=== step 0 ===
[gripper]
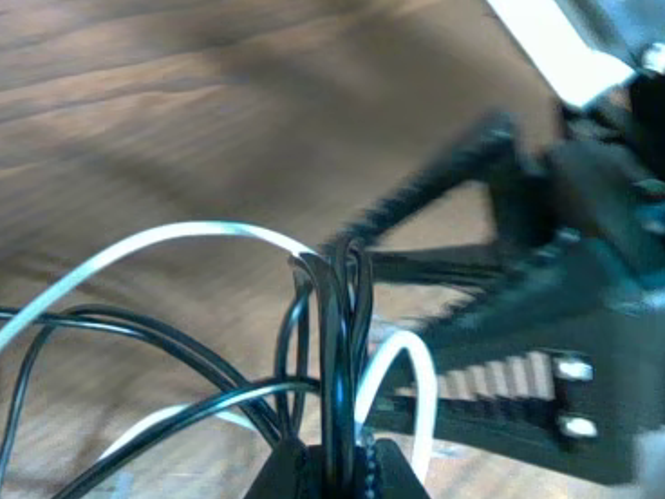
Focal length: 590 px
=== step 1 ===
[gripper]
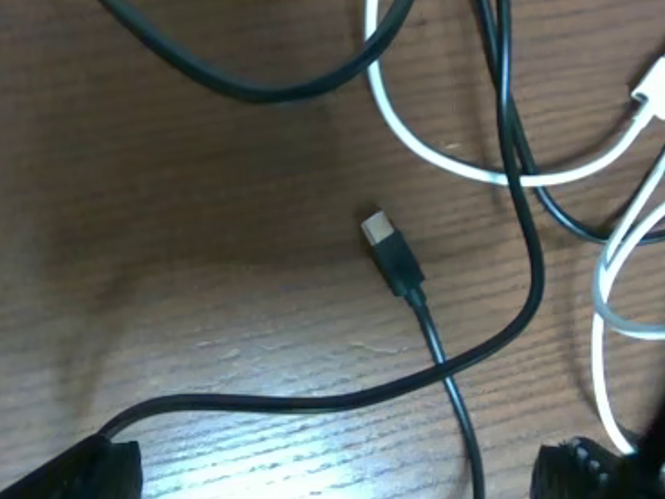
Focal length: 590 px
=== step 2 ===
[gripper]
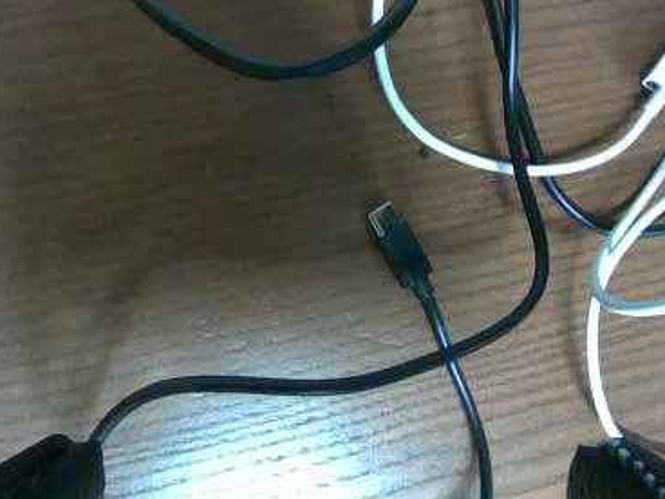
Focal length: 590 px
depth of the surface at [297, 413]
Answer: 6 inches.
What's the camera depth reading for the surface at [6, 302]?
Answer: 6 inches.
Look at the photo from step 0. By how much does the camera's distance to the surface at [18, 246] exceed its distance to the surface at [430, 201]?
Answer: 2 inches.
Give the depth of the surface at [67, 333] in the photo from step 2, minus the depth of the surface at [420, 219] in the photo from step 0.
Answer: -8 inches.
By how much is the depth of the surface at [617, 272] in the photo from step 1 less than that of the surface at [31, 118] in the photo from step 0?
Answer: 3 inches.
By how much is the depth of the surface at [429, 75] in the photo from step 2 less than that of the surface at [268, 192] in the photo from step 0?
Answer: 5 inches.
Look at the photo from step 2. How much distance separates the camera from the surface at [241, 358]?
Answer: 6 inches.
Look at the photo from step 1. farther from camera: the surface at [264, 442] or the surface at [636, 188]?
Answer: The surface at [636, 188].
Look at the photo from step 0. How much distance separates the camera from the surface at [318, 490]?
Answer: 3 inches.
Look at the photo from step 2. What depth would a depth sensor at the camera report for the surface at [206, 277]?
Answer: 6 inches.
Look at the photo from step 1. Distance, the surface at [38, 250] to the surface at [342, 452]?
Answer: 4 inches.
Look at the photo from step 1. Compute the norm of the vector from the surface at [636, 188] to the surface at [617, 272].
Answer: 1 inch.
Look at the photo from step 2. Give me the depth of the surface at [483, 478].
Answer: 7 inches.
